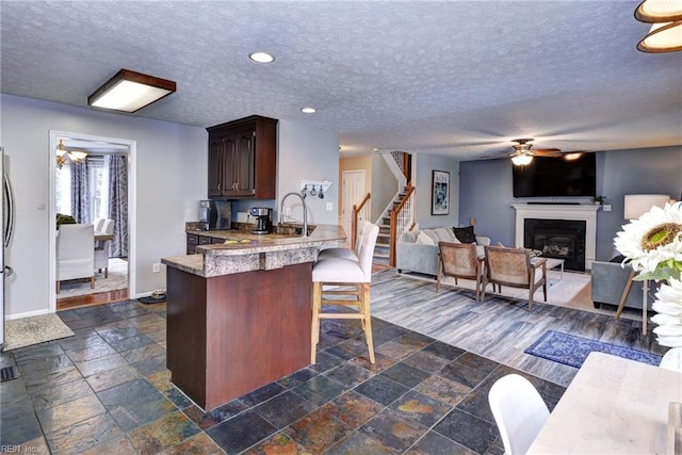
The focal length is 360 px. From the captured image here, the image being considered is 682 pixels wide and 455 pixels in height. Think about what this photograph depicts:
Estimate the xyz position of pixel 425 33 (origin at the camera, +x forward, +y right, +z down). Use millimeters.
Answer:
(2219, 519, -1188)

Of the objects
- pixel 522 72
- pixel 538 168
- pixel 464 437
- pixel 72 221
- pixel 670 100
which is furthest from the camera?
pixel 538 168

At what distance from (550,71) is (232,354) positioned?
3.13 m

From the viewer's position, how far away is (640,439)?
832 millimetres

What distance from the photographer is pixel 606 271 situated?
14.4ft

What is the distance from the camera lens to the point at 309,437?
6.64 ft

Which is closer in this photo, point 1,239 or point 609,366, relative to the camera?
point 609,366

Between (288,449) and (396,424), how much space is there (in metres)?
0.65

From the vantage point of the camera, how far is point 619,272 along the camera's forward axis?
14.2 ft

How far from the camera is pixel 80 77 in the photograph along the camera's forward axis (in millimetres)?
3084

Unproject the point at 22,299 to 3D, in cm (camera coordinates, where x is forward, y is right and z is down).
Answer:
(389, -342, 78)

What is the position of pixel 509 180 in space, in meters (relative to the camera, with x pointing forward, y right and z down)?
(8.32, 3.88, -1.08)

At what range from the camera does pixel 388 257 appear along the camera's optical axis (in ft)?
25.3

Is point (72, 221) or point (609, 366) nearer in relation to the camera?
point (609, 366)

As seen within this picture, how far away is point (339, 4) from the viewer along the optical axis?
1910 mm

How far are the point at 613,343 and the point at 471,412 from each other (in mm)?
2170

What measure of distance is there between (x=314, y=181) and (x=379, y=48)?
2.58 meters

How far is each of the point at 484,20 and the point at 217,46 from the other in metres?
1.68

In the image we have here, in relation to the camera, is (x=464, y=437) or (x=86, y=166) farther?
(x=86, y=166)

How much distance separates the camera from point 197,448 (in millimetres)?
1913

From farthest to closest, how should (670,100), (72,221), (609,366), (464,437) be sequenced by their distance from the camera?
(72,221), (670,100), (464,437), (609,366)

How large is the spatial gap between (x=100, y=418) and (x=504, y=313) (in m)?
4.11

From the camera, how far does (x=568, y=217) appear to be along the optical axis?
7.54 metres
